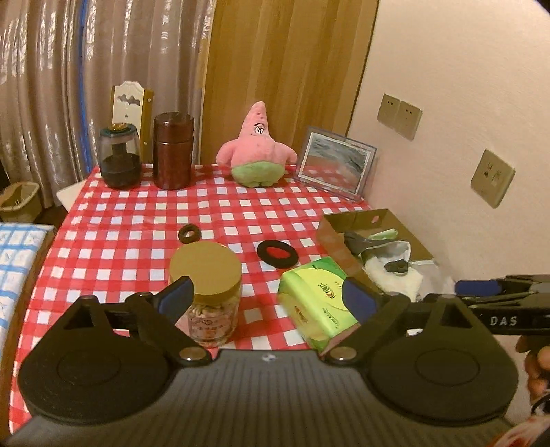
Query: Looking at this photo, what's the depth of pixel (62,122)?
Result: 47.4 in.
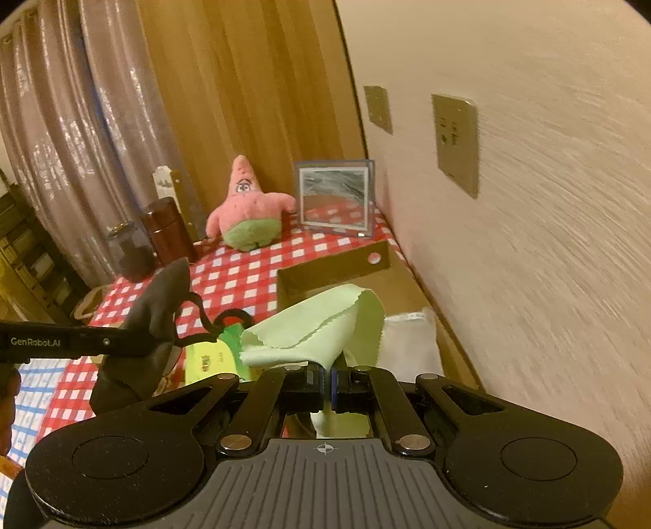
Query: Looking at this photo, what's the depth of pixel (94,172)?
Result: 56.6 in.
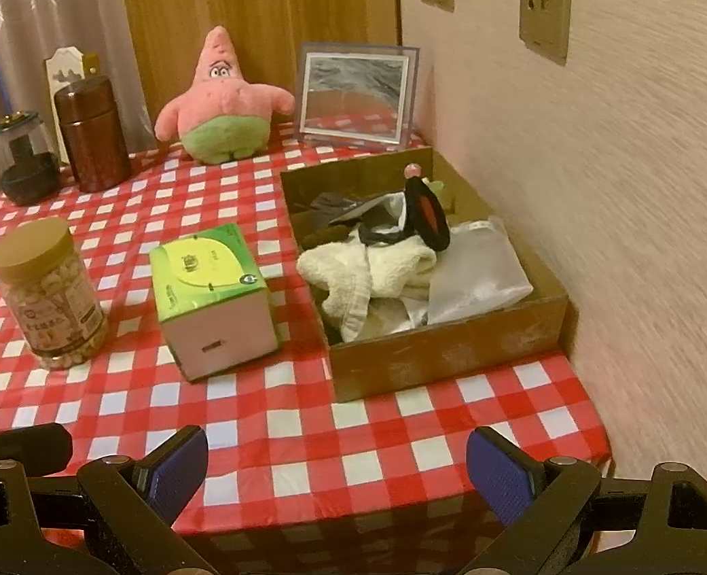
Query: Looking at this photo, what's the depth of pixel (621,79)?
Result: 11.9 in.
